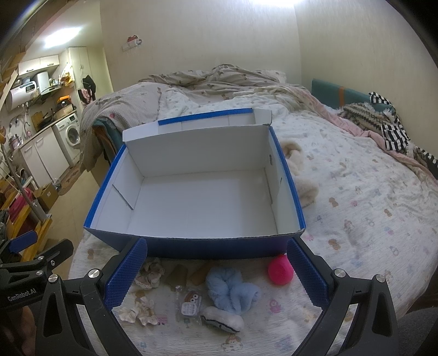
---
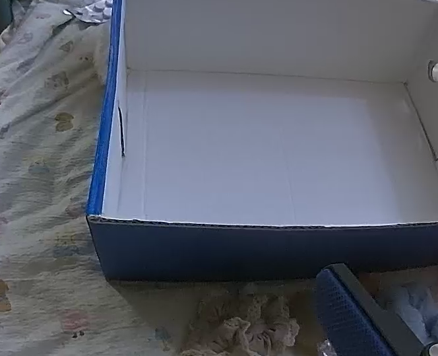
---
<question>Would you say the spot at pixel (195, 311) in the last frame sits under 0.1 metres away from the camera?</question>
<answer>no</answer>
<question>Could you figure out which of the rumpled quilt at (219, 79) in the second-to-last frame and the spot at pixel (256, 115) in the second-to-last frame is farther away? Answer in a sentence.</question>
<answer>The rumpled quilt at (219, 79) in the second-to-last frame is farther.</answer>
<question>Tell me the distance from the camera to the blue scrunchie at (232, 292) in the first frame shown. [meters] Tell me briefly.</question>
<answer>Around 0.200 metres.</answer>
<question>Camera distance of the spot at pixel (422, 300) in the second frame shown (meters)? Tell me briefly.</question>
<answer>Depth: 0.282 metres.</answer>
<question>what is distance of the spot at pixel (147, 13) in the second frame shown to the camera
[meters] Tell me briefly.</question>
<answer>Its depth is about 0.340 metres.</answer>
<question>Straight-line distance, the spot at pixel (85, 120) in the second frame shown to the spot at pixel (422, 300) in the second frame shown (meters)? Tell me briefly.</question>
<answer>I'd say 0.353 metres.</answer>
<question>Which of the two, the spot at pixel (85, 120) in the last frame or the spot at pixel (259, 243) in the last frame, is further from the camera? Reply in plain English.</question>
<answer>The spot at pixel (85, 120) in the last frame, I'd say.</answer>
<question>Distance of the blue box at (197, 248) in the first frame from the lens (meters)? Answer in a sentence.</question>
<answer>The camera is 0.219 metres from the blue box at (197, 248) in the first frame.</answer>
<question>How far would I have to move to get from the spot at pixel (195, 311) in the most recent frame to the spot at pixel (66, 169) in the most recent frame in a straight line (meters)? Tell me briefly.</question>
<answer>It comes to 0.175 metres.</answer>
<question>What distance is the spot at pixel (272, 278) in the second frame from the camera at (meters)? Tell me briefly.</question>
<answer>Close to 0.299 metres.</answer>
